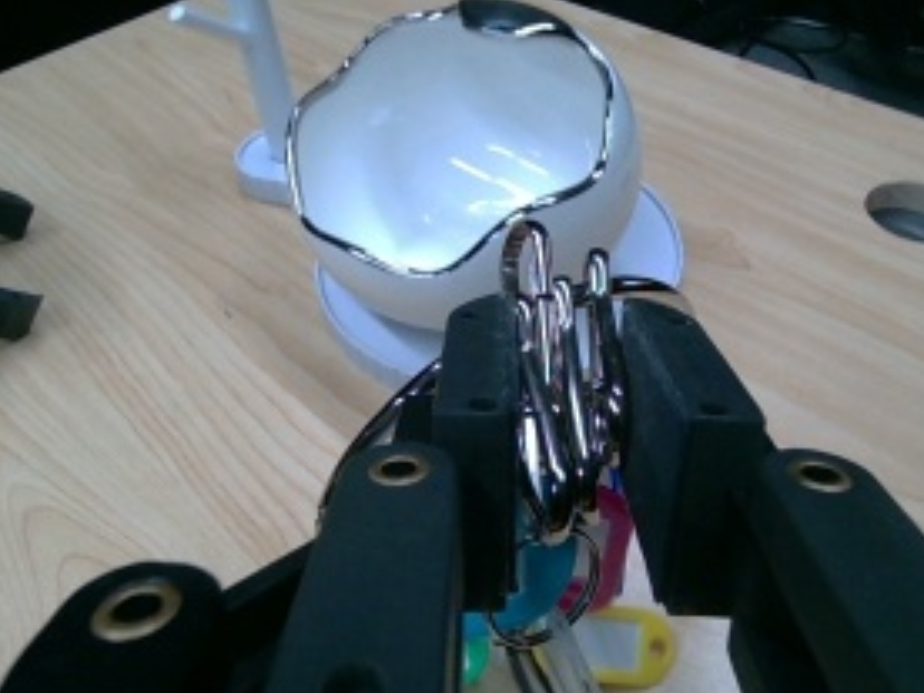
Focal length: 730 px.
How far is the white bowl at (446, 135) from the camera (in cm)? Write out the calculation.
Actual span: about 12.4 cm
Edge pixels: (303, 220), (621, 85)
Span in pixels = sqrt((621 - 303)^2 + (220 - 85)^2) = 345 px
Depth = focal length * actual span / span in pixels = 730 * 12.4 / 345 = 26.2 cm
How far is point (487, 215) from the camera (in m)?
0.259
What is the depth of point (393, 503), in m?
0.066
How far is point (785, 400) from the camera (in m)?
0.289
